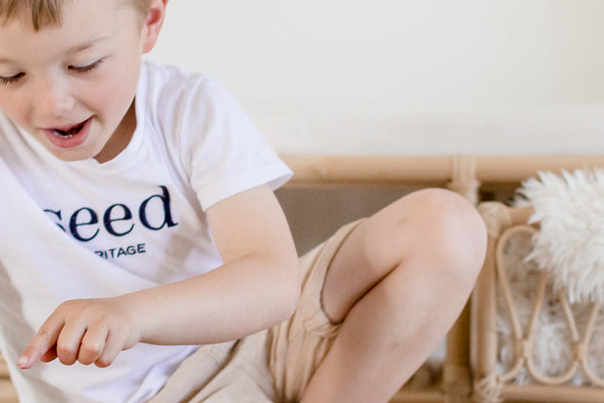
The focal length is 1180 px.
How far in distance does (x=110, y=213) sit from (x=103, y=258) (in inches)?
1.5

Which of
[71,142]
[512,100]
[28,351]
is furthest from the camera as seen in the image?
[512,100]

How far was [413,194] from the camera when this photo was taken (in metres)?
0.98

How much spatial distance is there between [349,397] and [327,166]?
34cm

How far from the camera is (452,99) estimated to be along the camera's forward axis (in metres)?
1.59

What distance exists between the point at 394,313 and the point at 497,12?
0.73 m

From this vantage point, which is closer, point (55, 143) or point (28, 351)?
point (28, 351)

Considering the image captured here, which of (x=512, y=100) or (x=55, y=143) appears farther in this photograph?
(x=512, y=100)

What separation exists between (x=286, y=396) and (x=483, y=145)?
0.37 metres

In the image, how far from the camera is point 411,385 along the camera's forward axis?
49.7 inches

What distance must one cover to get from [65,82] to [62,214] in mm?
157

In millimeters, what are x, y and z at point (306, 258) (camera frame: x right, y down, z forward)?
(4, 51, 1057)

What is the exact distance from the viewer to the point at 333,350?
100 cm

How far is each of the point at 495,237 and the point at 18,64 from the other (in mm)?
551

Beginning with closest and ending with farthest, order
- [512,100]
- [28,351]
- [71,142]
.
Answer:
1. [28,351]
2. [71,142]
3. [512,100]

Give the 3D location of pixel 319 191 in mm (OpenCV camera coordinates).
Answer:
(22, -13, 1537)

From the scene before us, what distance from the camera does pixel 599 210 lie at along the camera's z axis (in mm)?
1147

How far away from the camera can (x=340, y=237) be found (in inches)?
40.7

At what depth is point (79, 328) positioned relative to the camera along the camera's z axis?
2.43 ft

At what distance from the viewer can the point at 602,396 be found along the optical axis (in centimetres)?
119

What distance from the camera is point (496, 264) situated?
1195 mm

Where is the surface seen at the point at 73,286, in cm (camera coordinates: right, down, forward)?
(-19, 7, 98)
